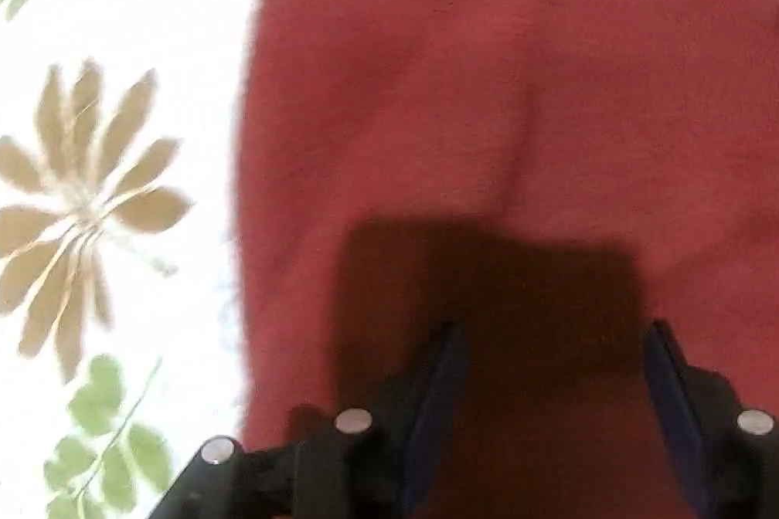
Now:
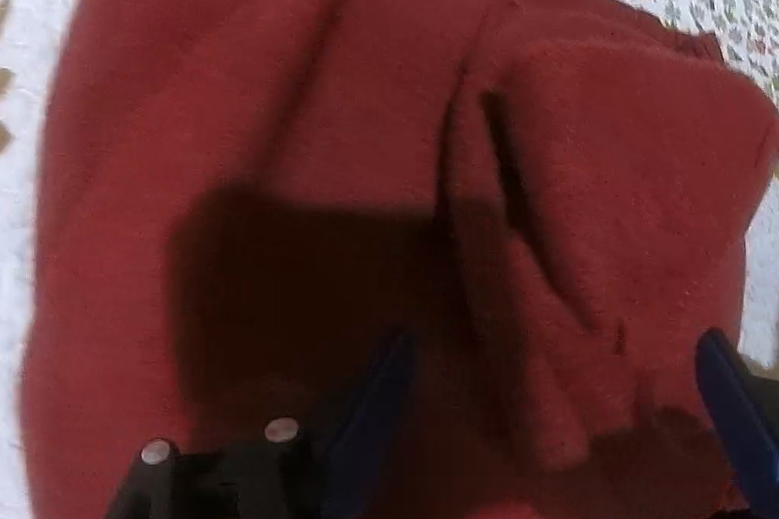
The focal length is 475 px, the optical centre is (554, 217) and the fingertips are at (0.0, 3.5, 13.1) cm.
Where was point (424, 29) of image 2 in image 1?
[623, 39]
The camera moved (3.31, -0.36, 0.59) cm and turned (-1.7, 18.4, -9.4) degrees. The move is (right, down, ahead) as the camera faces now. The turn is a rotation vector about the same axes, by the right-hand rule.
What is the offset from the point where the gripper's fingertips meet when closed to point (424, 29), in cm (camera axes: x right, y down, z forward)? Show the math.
Match in image 1: (623, 39)
Lens distortion: too large to triangulate
Depth by eye ~ 17.3 cm
Right of the camera ~ -5.1 cm
Down from the camera ~ -7.4 cm
From the fingertips = (right, down, depth) - fingertips = (-5.1, -7.4, 17.3) - (0.0, 3.5, 13.1) = (-5.1, -10.9, 4.2) cm
Between the fingers? no
